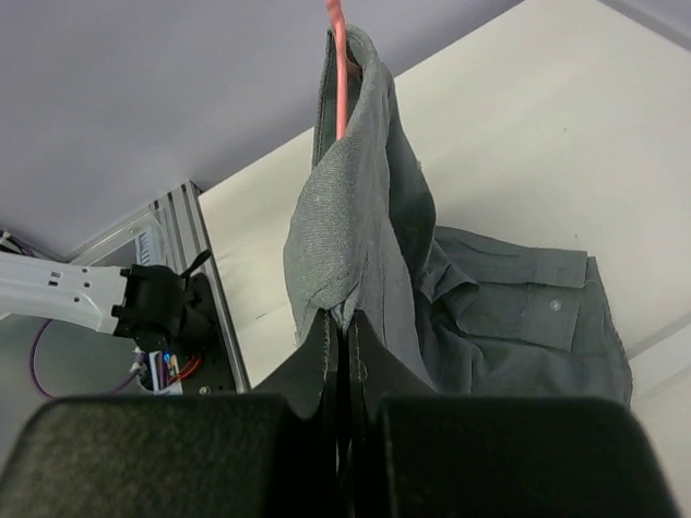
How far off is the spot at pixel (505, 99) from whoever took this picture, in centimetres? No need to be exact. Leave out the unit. 61
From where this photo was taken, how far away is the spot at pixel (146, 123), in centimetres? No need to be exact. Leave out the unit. 66
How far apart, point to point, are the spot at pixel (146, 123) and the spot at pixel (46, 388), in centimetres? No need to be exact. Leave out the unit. 44
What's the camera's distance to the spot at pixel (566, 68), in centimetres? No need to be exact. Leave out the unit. 60
